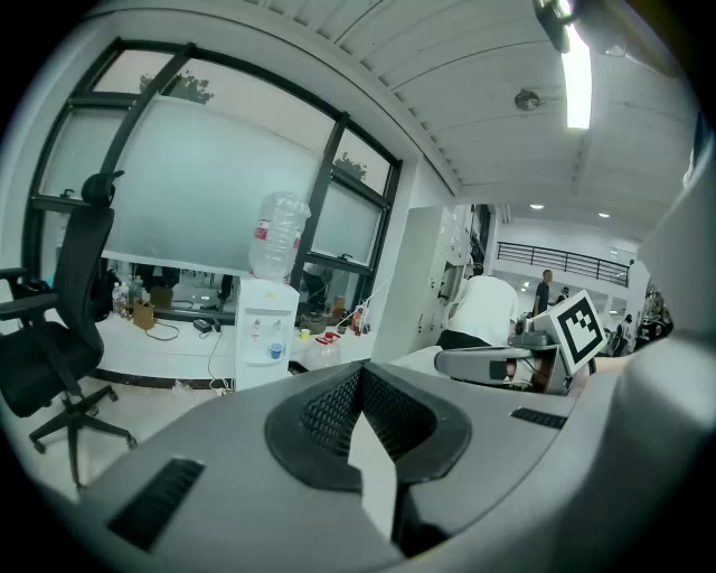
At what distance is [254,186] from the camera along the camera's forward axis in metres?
1.092

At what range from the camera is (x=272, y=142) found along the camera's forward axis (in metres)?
1.069

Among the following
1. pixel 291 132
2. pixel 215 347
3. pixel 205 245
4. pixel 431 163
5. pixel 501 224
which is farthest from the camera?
pixel 501 224

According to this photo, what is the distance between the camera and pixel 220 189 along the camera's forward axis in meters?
0.943

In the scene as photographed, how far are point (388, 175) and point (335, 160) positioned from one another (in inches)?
33.09

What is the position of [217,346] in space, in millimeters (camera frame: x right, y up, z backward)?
(-936, -409, -885)

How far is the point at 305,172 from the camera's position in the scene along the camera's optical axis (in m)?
1.324

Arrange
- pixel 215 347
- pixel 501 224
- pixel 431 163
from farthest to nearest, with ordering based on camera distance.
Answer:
pixel 501 224 > pixel 431 163 > pixel 215 347

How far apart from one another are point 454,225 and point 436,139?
1223mm

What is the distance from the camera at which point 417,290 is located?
5.260 feet

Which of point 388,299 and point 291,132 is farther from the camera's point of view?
point 388,299

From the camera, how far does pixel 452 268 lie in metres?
1.827

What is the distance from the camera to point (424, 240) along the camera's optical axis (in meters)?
1.615

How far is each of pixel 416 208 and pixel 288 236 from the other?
4.844ft

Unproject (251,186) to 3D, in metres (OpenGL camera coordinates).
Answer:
(-0.845, 0.768, -1.077)

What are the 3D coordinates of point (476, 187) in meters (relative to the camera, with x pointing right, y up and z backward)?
(1.956, 1.633, -2.276)

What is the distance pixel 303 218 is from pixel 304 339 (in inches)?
38.17

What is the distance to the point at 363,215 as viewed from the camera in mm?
1857

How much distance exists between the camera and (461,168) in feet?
6.714

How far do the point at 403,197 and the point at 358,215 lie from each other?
2.032 ft

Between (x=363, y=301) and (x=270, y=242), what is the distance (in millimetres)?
1461

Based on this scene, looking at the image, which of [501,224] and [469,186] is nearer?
[469,186]

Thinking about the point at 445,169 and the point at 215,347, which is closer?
the point at 215,347
